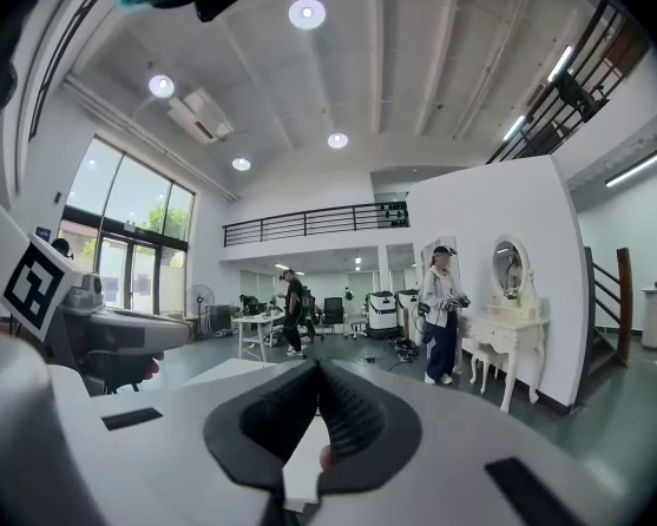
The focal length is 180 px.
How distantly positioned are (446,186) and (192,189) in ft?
21.561

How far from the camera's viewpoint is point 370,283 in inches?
332.35

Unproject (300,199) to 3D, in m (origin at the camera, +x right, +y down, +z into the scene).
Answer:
(-0.909, -2.064, 5.618)

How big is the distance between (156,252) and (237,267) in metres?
3.012

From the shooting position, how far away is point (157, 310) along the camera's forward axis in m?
3.315

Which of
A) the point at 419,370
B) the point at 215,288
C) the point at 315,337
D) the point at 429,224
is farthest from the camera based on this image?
the point at 215,288

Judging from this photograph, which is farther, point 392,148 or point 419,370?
point 392,148

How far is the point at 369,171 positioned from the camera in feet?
17.984

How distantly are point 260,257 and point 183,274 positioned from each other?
2.393m

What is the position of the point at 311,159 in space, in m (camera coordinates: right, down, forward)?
(-0.549, -3.614, 5.769)

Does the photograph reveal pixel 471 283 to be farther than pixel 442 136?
No

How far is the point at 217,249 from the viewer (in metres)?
5.373

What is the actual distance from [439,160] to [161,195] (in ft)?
28.437

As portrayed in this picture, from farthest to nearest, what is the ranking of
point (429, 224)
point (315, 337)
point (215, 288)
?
1. point (215, 288)
2. point (315, 337)
3. point (429, 224)

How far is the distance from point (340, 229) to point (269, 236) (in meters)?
2.253

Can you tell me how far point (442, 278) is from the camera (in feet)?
5.997

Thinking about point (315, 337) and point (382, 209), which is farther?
point (382, 209)

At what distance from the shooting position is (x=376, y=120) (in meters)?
4.928

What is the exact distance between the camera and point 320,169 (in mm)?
5702

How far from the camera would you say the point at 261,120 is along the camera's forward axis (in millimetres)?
4293

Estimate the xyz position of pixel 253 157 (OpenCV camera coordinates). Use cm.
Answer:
(-265.8, -381.3, 559.7)

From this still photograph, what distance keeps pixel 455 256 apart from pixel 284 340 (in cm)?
387.1

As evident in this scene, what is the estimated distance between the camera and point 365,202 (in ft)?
17.698
